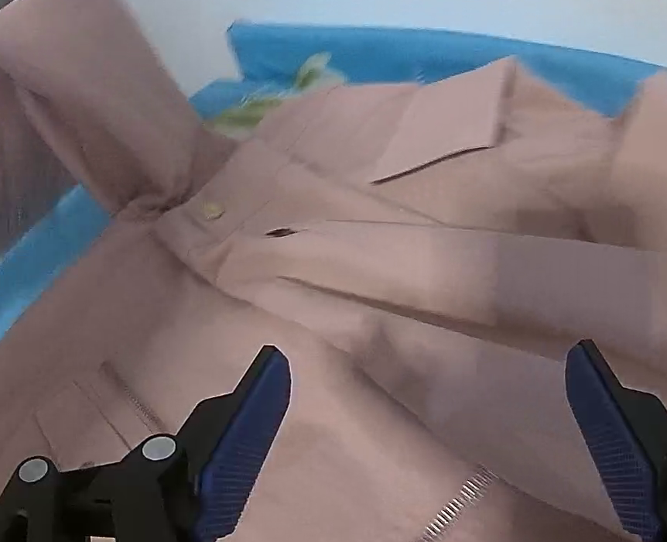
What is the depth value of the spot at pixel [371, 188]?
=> 30.1cm.
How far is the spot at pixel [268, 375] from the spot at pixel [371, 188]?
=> 21.5cm.
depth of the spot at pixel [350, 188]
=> 29.9cm.
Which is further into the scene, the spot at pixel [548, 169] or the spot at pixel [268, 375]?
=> The spot at pixel [548, 169].
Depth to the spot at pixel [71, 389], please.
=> 29.5cm.
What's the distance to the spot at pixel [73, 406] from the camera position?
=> 28.6cm.
